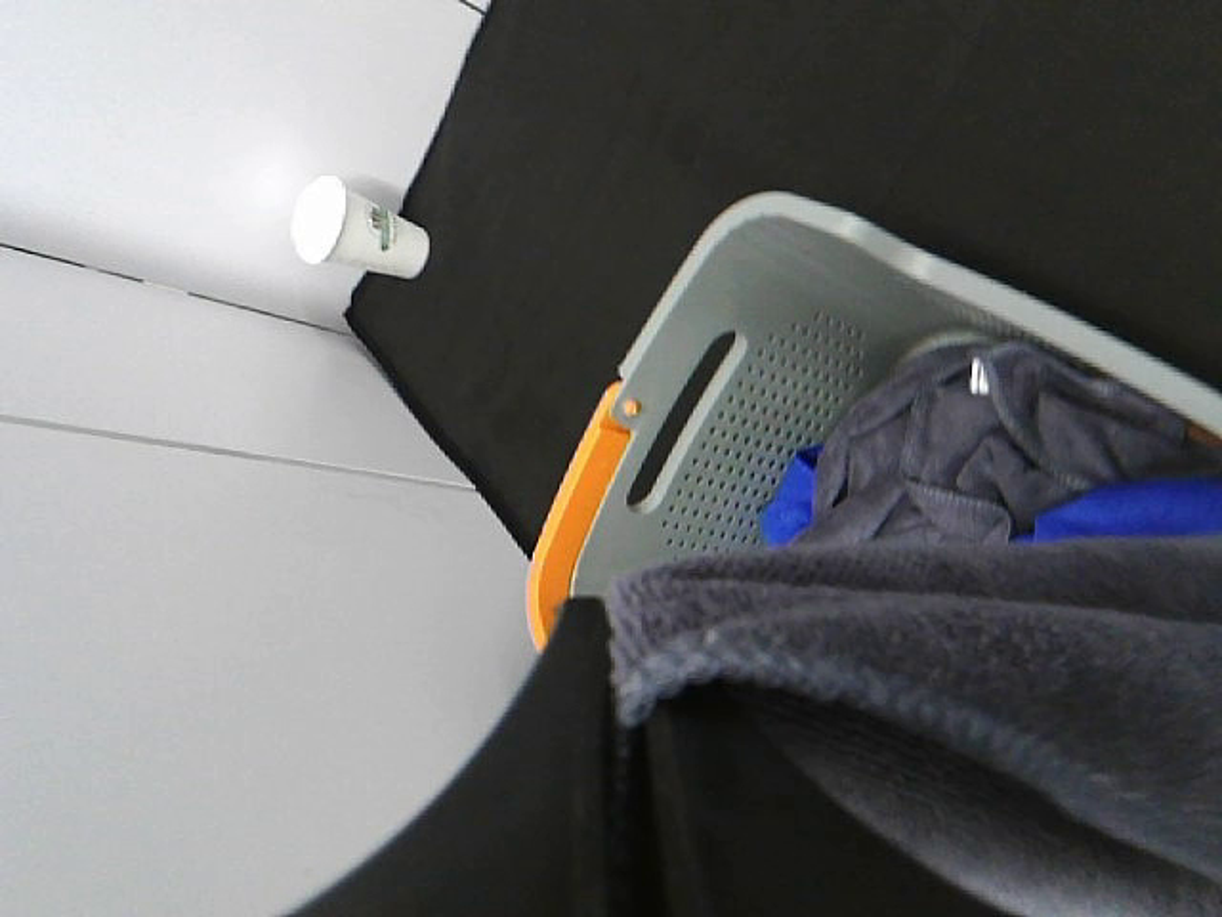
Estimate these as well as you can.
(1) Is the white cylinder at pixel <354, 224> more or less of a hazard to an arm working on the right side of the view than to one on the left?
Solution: Less.
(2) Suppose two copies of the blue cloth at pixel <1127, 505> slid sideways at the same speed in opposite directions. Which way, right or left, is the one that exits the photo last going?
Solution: Left.
